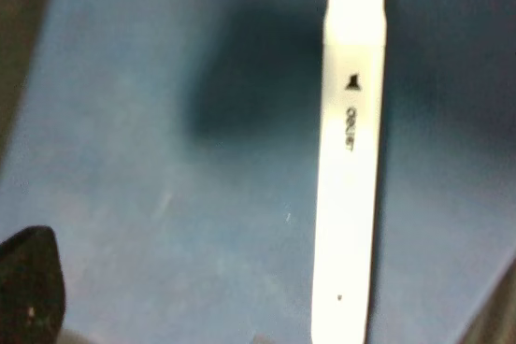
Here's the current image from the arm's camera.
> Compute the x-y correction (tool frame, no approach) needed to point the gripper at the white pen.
right by 0.020 meters, up by 0.040 meters
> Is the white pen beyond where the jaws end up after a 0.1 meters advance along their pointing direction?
no
